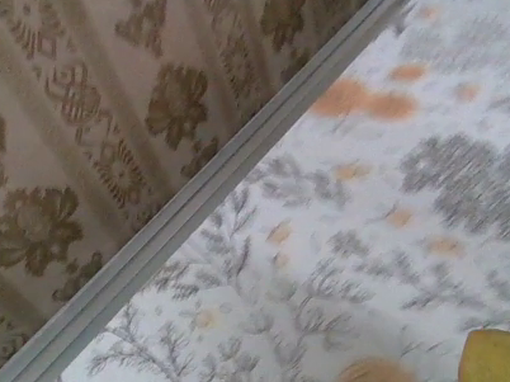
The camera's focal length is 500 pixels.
Query: Along the gripper's pointing direction, how far is the fingertip plane from the rail at (x=212, y=193) (centimeters)? Leave out the unit.
Result: 24.1
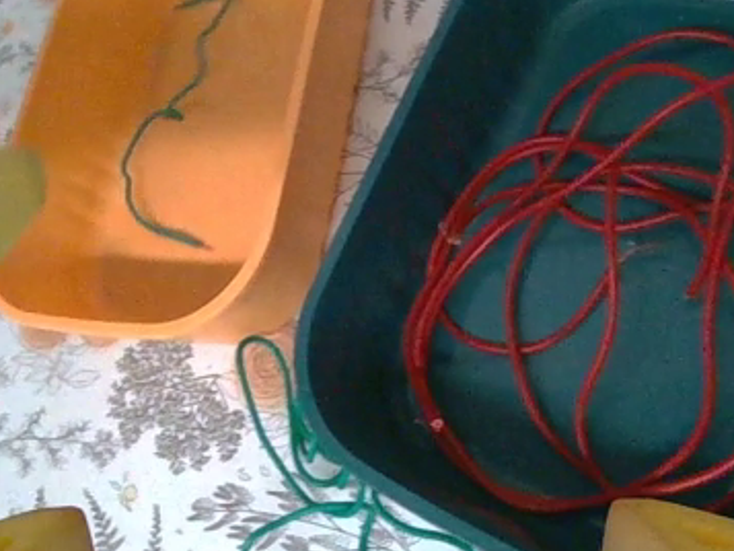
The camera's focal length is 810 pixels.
Query: Along the gripper's pointing direction, how far is the fingertip plane from the orange tray at (x=89, y=56) (centimeters)? Leave out the unit.
Result: 35.9
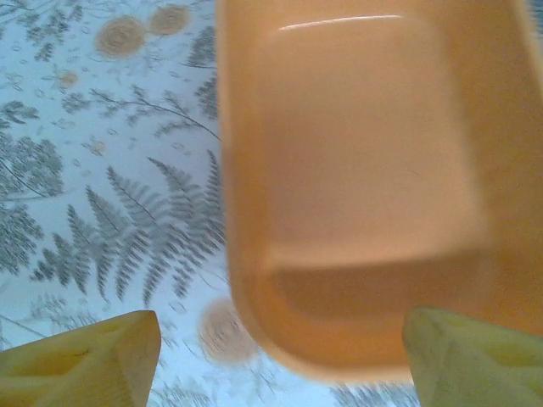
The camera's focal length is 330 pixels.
Query: Along the gripper's pointing direction, how far is the fingertip plane from the orange tray at (x=373, y=170) (centimeters)? Leave out the unit.
Result: 13.6
